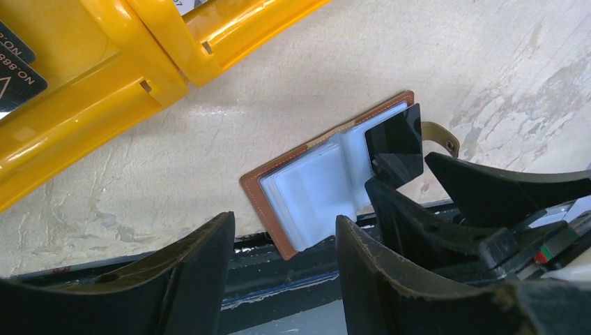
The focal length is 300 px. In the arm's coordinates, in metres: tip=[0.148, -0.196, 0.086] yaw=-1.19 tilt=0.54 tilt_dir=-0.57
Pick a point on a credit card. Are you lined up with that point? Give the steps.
Credit card: pixel (23, 84)
Where the gripper would land: (237, 151)
Gap right in the picture ~ -0.094 m
Gap up in the picture ~ 0.062 m
Picture right, in the arm's axes = (cos(yaw), sin(yaw)) = (cos(-1.19), sin(-1.19)) = (0.372, -0.928)
Picture up, in the arm's axes = (-sin(yaw), cos(yaw)) = (0.928, 0.372)
Move = gap right * picture right + gap up * picture up = -0.094 * (0.372, -0.928) + 0.062 * (0.928, 0.372) = (0.023, 0.110) m
New position = tip + move = (0.148, -0.196) + (0.023, 0.110) = (0.171, -0.086) m
Distance to move = sqrt(0.023**2 + 0.110**2) = 0.112 m
Lined up (within 0.02 m)? 0.112 >= 0.02, so no
